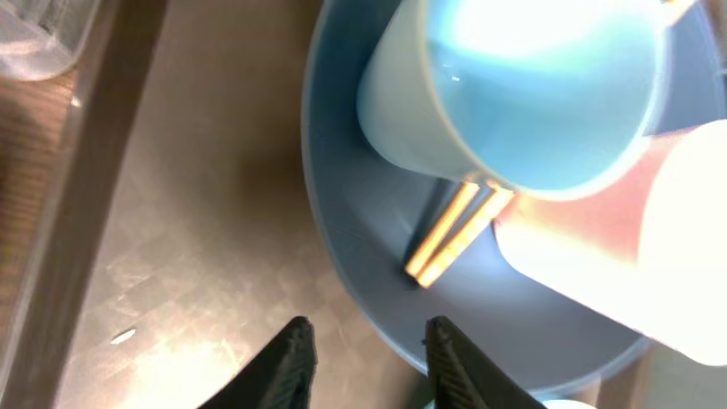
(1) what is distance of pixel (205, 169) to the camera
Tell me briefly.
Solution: Approximately 145 mm.
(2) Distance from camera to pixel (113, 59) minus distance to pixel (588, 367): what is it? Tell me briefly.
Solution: Something like -22 mm.
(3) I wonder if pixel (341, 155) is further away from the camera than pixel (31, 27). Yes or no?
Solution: yes
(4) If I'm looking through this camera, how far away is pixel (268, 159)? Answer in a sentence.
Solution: The depth is 153 mm.
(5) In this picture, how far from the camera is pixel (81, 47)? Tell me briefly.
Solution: 124 mm, roughly.
